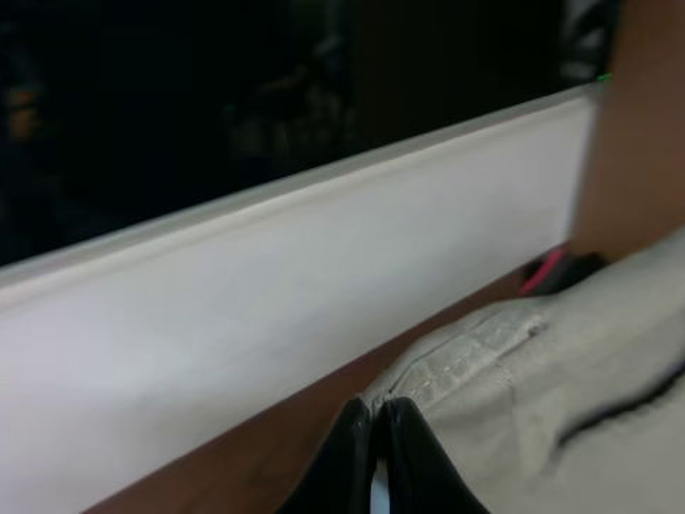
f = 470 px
Please tell me the depth of point (293, 357) as seen from the camera. (in mm) A rough figure will do. Return JSON.

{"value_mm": 798}

Which one is more distant from the lens: point (632, 112) or point (273, 471)? Return JSON.

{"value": "point (632, 112)"}

what depth is point (353, 257) at
(in mm) A rough figure will do. Return JSON.

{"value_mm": 771}

What's the camera depth reading for point (277, 324)? (in mm) A rough figure will do. Return JSON.

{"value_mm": 745}

Out of point (514, 227) and point (23, 367), which is closer in? Return JSON.

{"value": "point (23, 367)"}

If you measured straight from point (23, 367) to point (353, 257) with a ruler, what would you get? (in mm) A rough figure will do. Return JSON.

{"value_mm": 458}

